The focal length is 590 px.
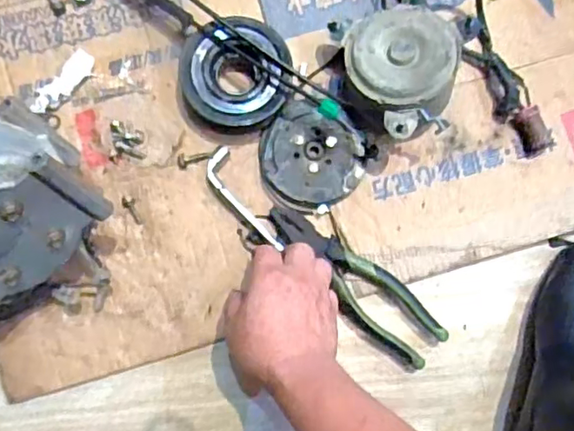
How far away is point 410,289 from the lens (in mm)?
574

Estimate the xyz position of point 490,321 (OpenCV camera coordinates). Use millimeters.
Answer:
(199, 104, 579)

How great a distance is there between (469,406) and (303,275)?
0.744ft

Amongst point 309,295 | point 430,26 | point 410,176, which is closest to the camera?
point 309,295

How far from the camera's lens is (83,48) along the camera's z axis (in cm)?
58.6

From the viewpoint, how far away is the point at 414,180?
1.903 feet

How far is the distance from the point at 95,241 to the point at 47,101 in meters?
0.142

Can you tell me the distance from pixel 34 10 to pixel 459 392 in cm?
55.9

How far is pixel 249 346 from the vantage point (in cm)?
43.7

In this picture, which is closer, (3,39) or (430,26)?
(430,26)

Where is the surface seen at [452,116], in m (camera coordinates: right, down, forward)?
(0.164, -0.099, 0.587)

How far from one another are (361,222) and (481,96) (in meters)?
0.175

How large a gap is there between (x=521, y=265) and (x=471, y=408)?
149mm

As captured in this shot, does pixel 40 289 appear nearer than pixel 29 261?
No

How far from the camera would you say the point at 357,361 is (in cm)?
56.8

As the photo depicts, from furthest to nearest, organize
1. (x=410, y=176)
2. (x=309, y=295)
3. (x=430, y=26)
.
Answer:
(x=410, y=176) > (x=430, y=26) > (x=309, y=295)

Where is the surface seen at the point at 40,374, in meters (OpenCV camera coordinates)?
(-0.223, 0.145, 0.537)

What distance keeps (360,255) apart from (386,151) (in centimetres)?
10.6

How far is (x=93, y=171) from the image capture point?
22.80 inches

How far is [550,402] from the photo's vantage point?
49.5 cm

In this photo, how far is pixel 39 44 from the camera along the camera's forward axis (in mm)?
586

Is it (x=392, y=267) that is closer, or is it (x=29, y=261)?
(x=29, y=261)

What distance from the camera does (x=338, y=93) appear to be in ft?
1.962
